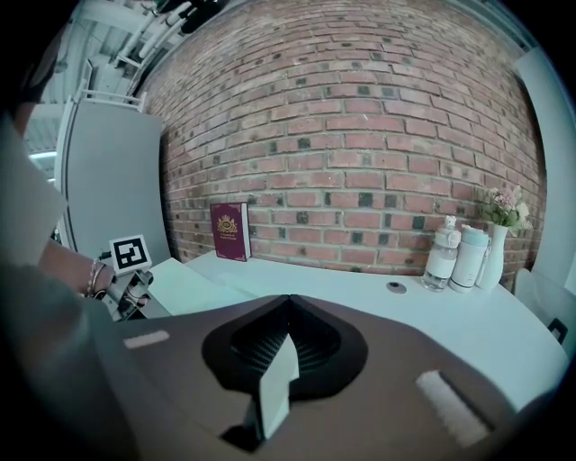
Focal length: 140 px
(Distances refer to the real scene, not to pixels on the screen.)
Please determine how far apart the spot at <397, 161> and the spot at <229, 119> are.
Answer: approx 0.604m
Which is the more distant of the spot at <239, 211> and the spot at <397, 161>?
Answer: The farther one is the spot at <239, 211>.
What distance is the spot at <184, 143> from the camera at?
Answer: Its depth is about 0.525m.
Distance of the spot at <184, 143> relative to the spot at <239, 211>?
Answer: Straight line: 0.528m.
